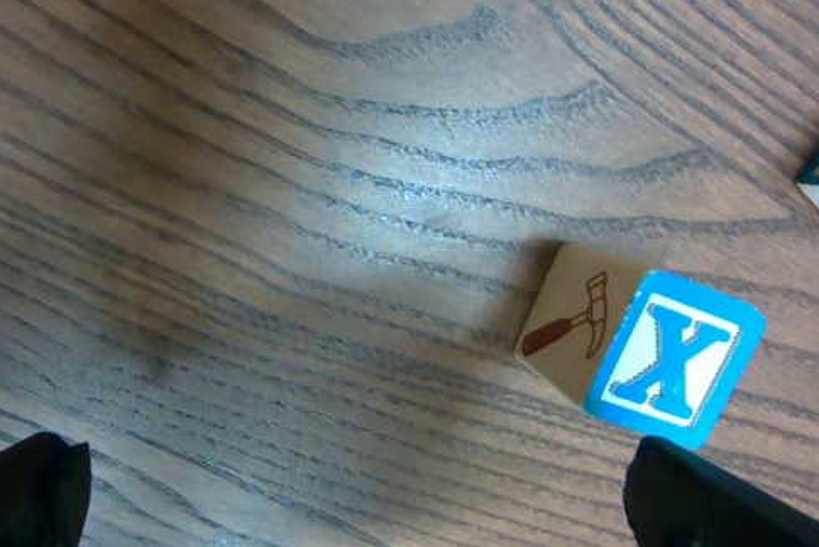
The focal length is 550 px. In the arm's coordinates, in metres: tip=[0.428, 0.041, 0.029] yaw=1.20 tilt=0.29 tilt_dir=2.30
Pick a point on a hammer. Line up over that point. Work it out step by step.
Hammer: at (547, 336)
Spot straight below the gripper: (312, 384)
Gap right in the image ≈ 0.052 m
Gap up in the image ≈ 0.014 m
Image right, in the arm's axes = (cos(yaw), sin(yaw)) = (cos(1.20), sin(1.20)) = (0.362, 0.932)
Image up, in the arm's axes = (-sin(yaw), cos(yaw)) = (-0.932, 0.362)
Move = gap right * image right + gap up * image up = 0.052 * (0.362, 0.932) + 0.014 * (-0.932, 0.362) = (0.006, 0.054) m
New position = tip + move = (0.428, 0.041) + (0.006, 0.054) = (0.434, 0.095) m
Length of the move = sqrt(0.006^2 + 0.054^2) = 0.054 m
Lined up before the move (within 0.02 m)? 0.054 >= 0.02, so no
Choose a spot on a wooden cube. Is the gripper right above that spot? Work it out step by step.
Wooden cube: at (637, 337)
Spot straight below the gripper: (312, 384)
Gap right in the image ≈ 0.059 m
Gap up in the image ≈ 0.019 m
Image right, in the arm's axes = (cos(yaw), sin(yaw)) = (cos(1.20), sin(1.20)) = (0.362, 0.932)
Image up, in the arm's axes = (-sin(yaw), cos(yaw)) = (-0.932, 0.362)
Move = gap right * image right + gap up * image up = 0.059 * (0.362, 0.932) + 0.019 * (-0.932, 0.362) = (0.004, 0.062) m
New position = tip + move = (0.428, 0.041) + (0.004, 0.062) = (0.432, 0.103) m
Length of the move = sqrt(0.004^2 + 0.062^2) = 0.062 m
Lined up (within 0.02 m)? 0.062 >= 0.02, so no
